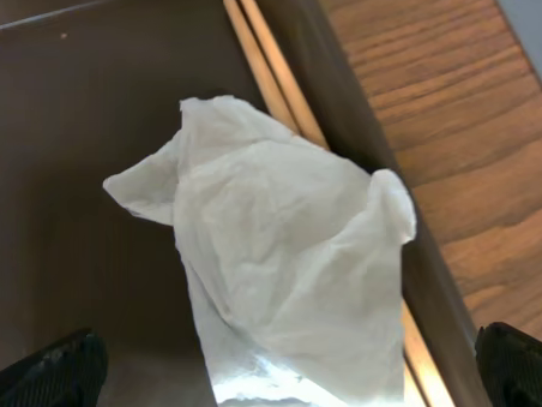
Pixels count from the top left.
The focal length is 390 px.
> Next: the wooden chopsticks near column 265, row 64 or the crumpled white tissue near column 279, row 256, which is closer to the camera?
The crumpled white tissue
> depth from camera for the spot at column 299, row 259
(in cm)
10.9 centimeters
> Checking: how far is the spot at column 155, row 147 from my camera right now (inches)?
5.4 inches
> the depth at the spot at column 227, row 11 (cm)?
14.8 centimeters
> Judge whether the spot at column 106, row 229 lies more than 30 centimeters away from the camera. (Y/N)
N
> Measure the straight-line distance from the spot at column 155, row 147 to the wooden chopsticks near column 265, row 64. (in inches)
1.9 inches
